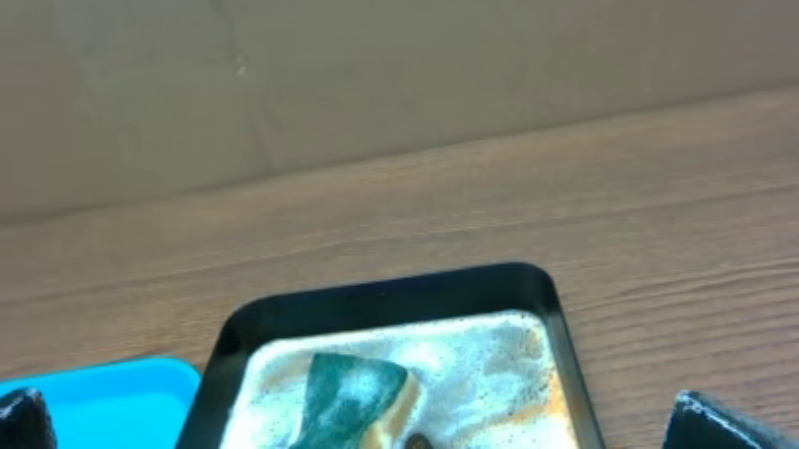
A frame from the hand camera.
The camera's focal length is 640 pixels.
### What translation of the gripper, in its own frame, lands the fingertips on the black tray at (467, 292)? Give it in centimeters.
Right by 6.3 cm; down by 13.4 cm; forward by 23.8 cm.

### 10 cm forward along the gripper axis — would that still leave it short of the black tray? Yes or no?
Yes.

